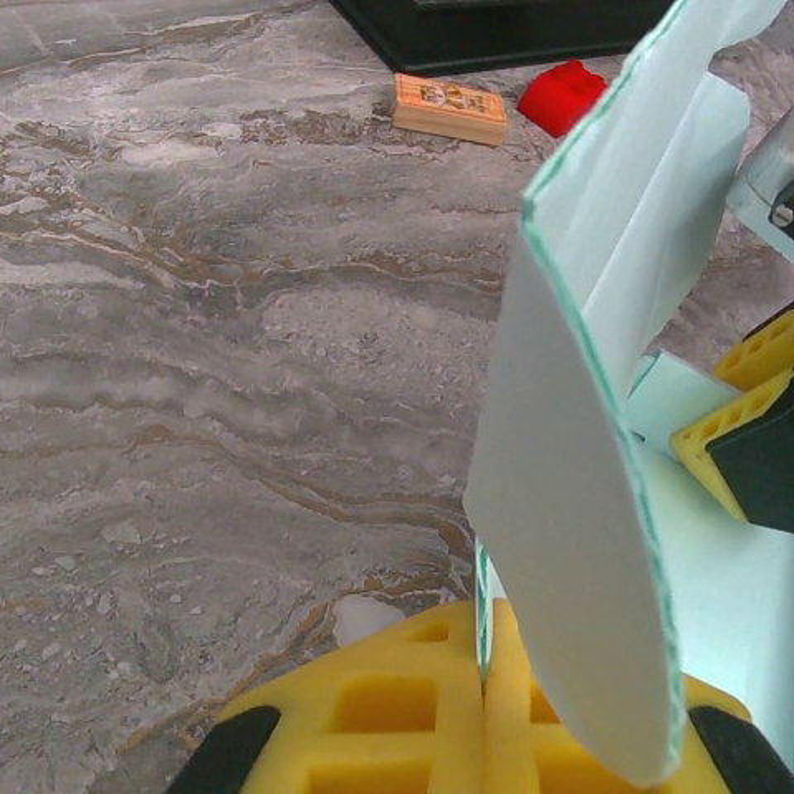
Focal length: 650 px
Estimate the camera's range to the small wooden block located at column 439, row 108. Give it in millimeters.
336
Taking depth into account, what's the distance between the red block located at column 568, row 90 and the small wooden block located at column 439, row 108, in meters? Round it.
0.09
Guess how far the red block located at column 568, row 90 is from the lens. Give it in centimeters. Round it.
38
